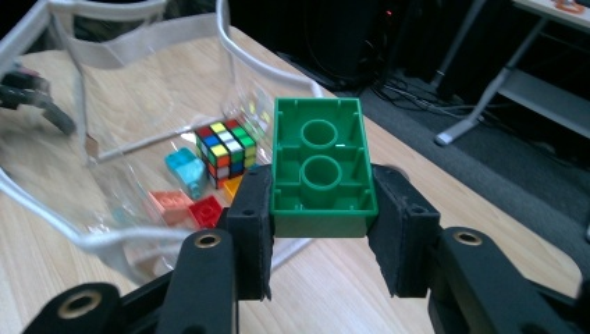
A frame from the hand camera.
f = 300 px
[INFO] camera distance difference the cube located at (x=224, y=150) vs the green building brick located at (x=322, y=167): 25.8 cm
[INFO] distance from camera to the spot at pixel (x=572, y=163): 181.2 cm
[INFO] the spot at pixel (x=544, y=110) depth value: 163.8 cm
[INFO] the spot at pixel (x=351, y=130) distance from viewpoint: 9.7 cm
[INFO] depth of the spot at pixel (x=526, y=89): 166.8 cm
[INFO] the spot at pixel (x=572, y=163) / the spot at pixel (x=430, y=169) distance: 197.0 cm
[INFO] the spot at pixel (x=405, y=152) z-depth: 50.2 cm
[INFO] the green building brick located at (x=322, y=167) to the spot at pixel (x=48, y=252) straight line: 32.8 cm
